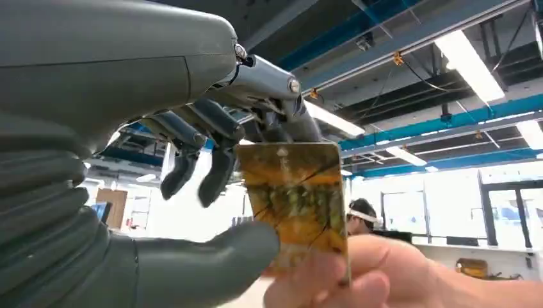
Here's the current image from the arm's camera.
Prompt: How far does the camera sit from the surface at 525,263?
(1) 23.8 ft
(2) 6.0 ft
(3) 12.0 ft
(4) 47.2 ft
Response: 2

